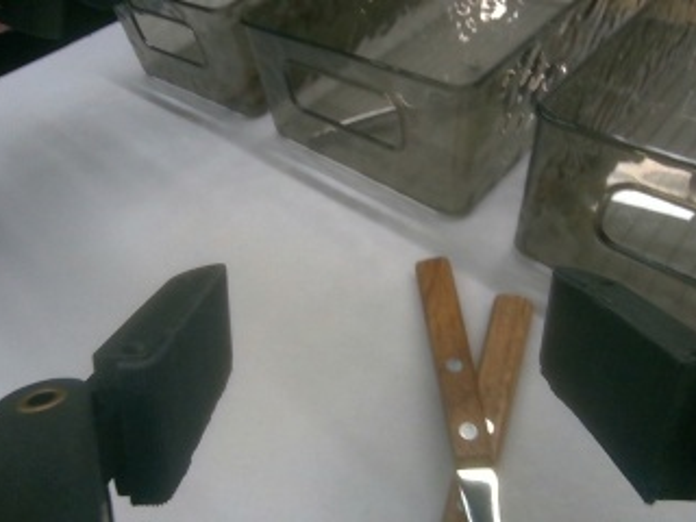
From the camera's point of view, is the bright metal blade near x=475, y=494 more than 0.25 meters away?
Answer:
Nope
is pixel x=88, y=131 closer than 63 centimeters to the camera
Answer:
Yep
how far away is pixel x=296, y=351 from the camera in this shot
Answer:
It's 21.0 centimeters away.
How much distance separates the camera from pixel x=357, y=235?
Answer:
The camera is 25.1 centimeters from pixel x=357, y=235.
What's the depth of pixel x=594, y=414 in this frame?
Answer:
It's roughly 8.3 centimeters from the lens.
